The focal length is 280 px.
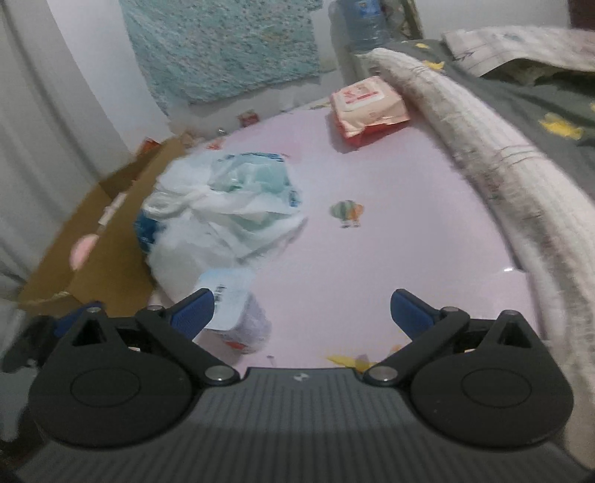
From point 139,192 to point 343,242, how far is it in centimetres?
33.9

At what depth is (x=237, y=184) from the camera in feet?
1.053

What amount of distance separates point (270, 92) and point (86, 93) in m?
1.295

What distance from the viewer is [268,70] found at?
5.191ft

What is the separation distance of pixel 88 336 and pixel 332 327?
208mm

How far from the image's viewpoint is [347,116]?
17.49 inches

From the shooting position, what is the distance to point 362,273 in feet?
0.897

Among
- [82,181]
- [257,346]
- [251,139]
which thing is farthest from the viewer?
[82,181]

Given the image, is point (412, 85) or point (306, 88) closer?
point (412, 85)

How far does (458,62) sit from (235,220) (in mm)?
519

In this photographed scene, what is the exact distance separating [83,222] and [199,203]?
461 mm

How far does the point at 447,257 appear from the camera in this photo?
24.3 cm

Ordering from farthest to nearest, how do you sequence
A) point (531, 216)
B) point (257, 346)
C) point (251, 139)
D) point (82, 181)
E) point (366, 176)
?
1. point (82, 181)
2. point (251, 139)
3. point (366, 176)
4. point (257, 346)
5. point (531, 216)

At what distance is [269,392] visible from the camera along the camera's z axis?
0.052m

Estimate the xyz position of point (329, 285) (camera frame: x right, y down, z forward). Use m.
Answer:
(0.026, 0.049, 0.278)

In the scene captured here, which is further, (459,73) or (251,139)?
(251,139)

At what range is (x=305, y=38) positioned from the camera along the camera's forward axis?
4.705ft

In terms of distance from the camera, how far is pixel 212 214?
0.986 feet

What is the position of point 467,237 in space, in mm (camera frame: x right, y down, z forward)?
(165, 0, 246)

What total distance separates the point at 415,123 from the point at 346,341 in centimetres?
37.9

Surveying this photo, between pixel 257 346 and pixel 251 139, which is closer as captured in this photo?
pixel 257 346

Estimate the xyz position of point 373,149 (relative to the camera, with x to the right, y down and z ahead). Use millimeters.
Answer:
(112, -141, 424)

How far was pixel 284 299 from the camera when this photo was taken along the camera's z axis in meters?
0.287
